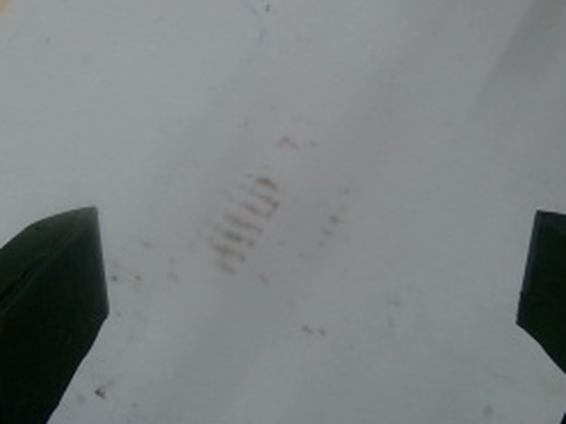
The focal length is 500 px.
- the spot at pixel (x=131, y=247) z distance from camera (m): 0.35
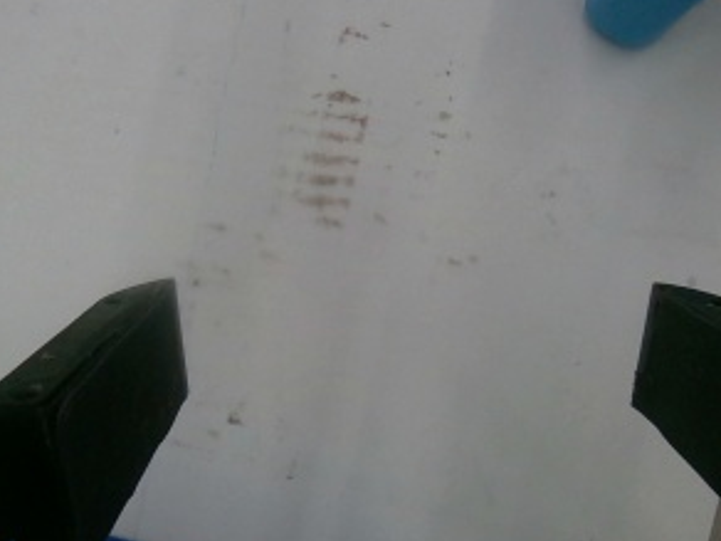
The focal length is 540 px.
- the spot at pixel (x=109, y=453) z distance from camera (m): 0.07
